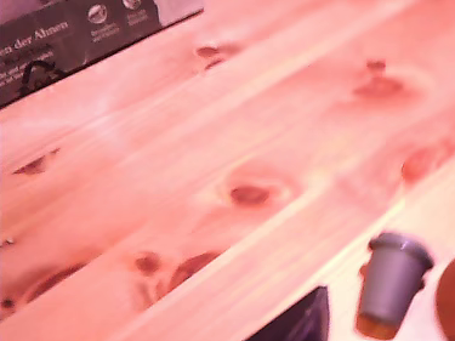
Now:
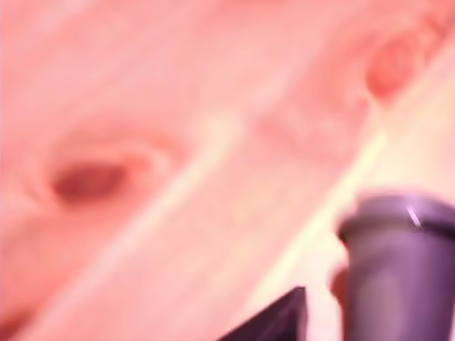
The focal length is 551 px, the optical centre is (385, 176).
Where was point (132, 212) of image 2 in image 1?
[269, 215]
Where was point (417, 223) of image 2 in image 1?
[405, 248]
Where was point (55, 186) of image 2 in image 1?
[231, 193]
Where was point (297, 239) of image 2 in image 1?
[348, 246]
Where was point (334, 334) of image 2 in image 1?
[356, 293]
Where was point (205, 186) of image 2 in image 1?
[307, 209]
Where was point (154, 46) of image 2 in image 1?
[291, 126]
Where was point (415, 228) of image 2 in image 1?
[404, 250]
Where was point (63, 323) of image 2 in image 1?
[231, 260]
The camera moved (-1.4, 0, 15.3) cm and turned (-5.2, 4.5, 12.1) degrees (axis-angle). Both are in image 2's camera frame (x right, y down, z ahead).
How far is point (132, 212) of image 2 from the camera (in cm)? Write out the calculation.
In image 1: (269, 215)
Lens distortion: small
Corrected for the turn = (269, 215) rotated by (5.2, -4.5, -12.1) degrees = (230, 194)
Disparity in x = 230 - 132 = 98 px
Pixels from centre = 230 - 385 = -155 px
Depth = (focal length · move right - pixels from centre · move ahead) / disparity = (551 · (-1.4) - (-155) · 15.3) / 98 = (-771.4 - (-2371.5)) / 98 = 1600.1 / 98 = 16.3 cm
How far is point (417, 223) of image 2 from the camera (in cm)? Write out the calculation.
In image 1: (405, 248)
Lens distortion: small
Corrected for the turn = (405, 248) rotated by (5.2, -4.5, -12.1) degrees = (371, 197)
Disparity in x = 371 - 417 = -46 px
Pixels from centre = 371 - 385 = -14 px
Depth = (focal length · move right - pixels from centre · move ahead) / disparity = (551 · (-1.4) - (-14) · 15.3) / (-46) = (-771.4 - (-214.2)) / (-46) = -557.2 / (-46) = 12.1 cm
